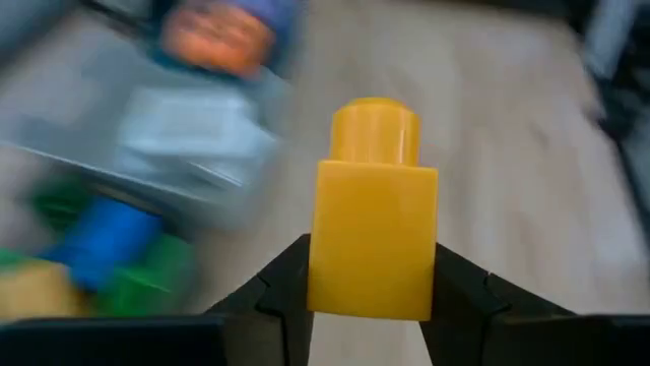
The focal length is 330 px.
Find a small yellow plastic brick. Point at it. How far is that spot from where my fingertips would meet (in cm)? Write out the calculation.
Where the fingertips would meet: pixel (358, 244), depth ~ 11.0 cm
Small yellow plastic brick: pixel (373, 233), depth ~ 8.4 cm
Ahead = object depth - fingertip depth = 8.4 - 11.0 = -2.6 cm
Right of the fingertips ~ 0.1 cm
Down from the fingertips ~ -0.7 cm
Straight-line distance = sqrt(ahead**2 + right**2 + down**2) = sqrt((-2.6)**2 + 0.1**2 + (-0.7)**2) = 2.7 cm
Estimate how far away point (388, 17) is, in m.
0.474
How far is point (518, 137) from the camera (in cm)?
37.7
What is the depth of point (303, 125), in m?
0.361
